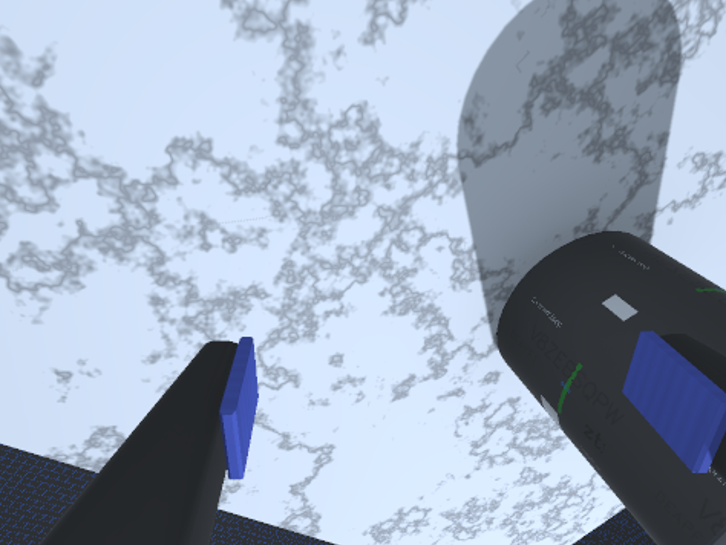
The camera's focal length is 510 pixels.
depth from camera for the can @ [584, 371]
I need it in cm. 17.3 cm.
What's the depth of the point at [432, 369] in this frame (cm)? 22.4 cm.
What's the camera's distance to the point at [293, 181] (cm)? 15.8 cm.
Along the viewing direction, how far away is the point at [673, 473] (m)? 0.142 m.
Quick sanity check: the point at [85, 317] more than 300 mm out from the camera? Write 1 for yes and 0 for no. 0
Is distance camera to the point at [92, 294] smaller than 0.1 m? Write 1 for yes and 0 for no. 0
